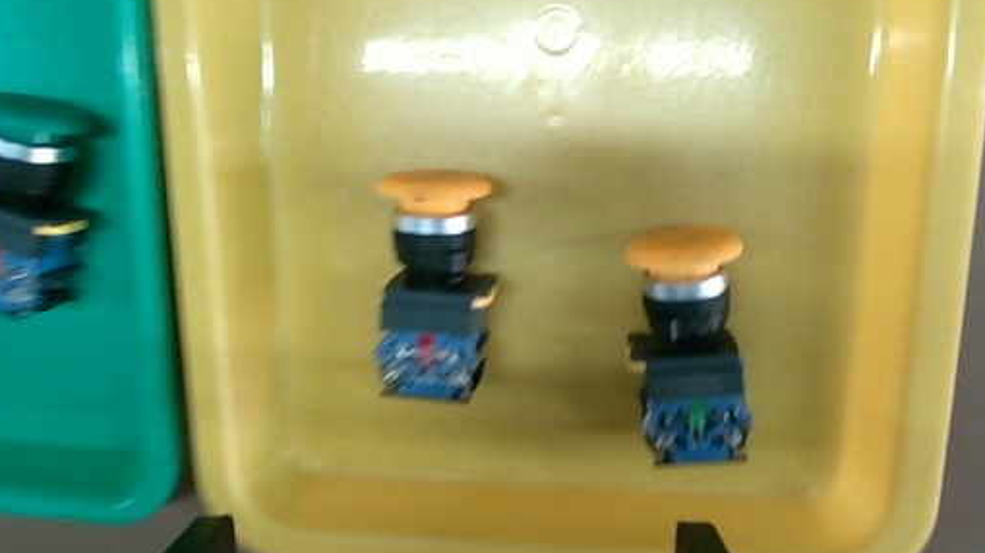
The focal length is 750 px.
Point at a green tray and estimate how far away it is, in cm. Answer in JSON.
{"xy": [39, 414], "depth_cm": 31.6}
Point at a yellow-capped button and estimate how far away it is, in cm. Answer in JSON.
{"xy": [436, 192], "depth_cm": 25.0}
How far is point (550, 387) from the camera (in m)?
0.29
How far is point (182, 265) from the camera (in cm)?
26.7
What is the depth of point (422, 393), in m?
0.27
